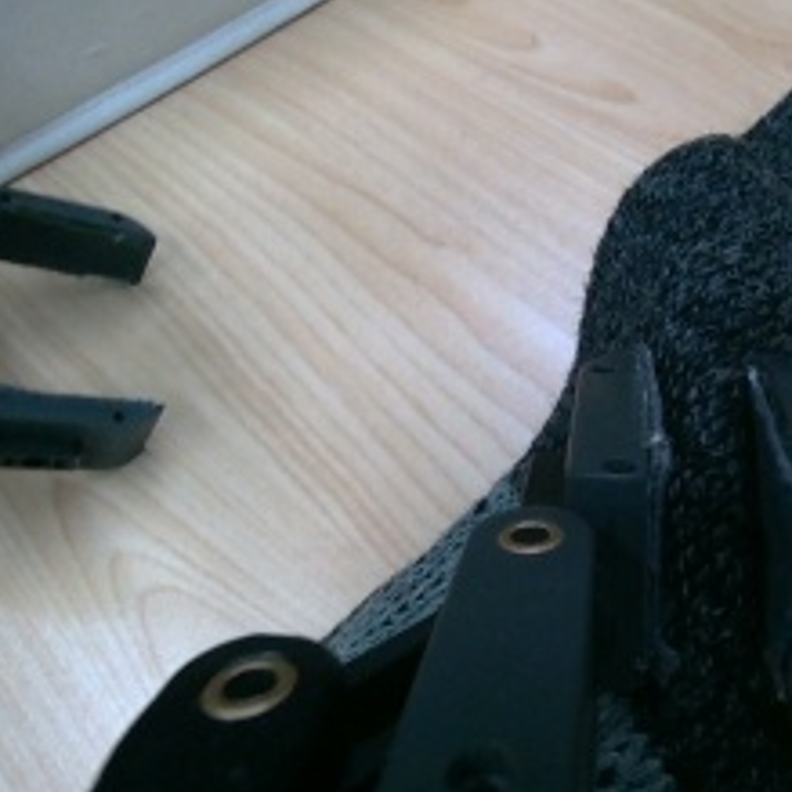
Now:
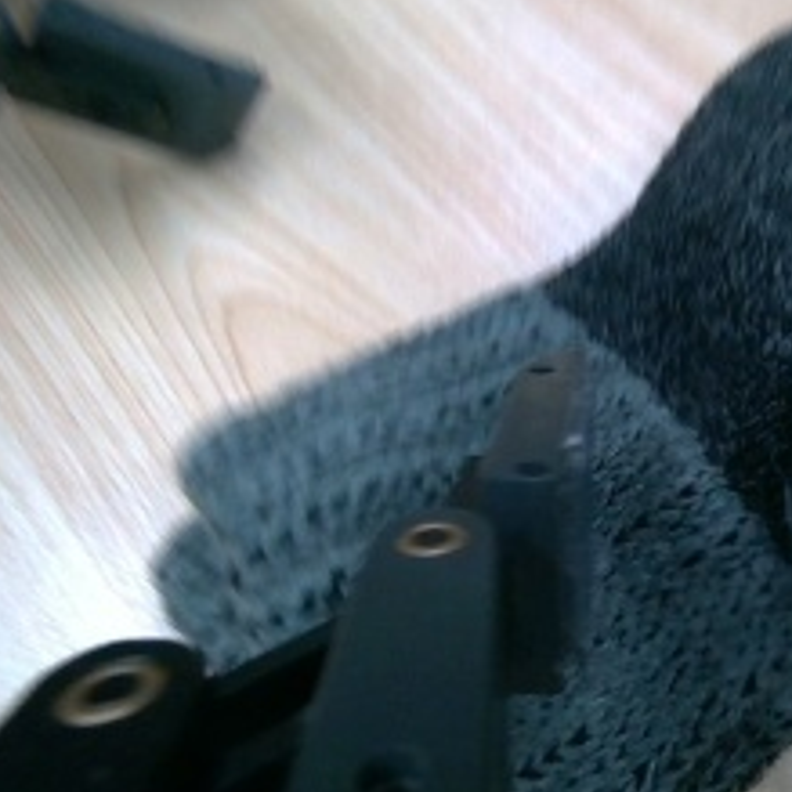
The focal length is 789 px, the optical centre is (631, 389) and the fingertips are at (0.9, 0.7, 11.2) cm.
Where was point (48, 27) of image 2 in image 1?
out of view
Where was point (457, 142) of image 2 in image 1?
[321, 433]
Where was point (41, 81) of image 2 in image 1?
out of view
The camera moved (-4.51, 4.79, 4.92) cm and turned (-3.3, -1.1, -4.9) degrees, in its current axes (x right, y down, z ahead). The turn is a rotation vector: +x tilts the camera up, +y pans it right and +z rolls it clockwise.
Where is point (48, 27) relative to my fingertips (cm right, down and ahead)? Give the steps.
Same point in image 1: out of view, so can't triangulate
Depth ≈ 13.6 cm
Right of the camera ≈ -10.2 cm
Down from the camera ≈ -6.3 cm
From the fingertips = (right, down, depth) - fingertips = (-10.2, -6.3, 13.6) - (0.9, 0.7, 11.2) = (-11.1, -7.0, 2.4) cm
Between the fingers? no
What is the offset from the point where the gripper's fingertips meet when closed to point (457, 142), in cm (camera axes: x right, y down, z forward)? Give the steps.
Same point in image 1: (321, 433)
Lens distortion: small
Without the rotation = (321, 433) rotated by (3.3, 1.1, 4.9) degrees = (338, 362)
Disparity in y = 362 - 142 = 220 px
Pixels from centre = 362 - 389 = -27 px
Depth = (focal length * move down - pixels from centre * move ahead) / disparity = (789 * 4.79 - (-27) * 4.92) / 220 = (3779.31 - (-132.84)) / 220 = 3912.15 / 220 = 17.8 cm
Right of the camera = (x - centre x) * depth / focal length = (457 - 631) * 17.8 / 789 = -3.9 cm
Down from the camera = (y - centre y) * depth / focal length = (142 - 389) * 17.8 / 789 = -5.6 cm
From the fingertips = (right, down, depth) - fingertips = (-3.9, -5.6, 17.8) - (0.9, 0.7, 11.2) = (-4.8, -6.3, 6.6) cm
Between the fingers? no
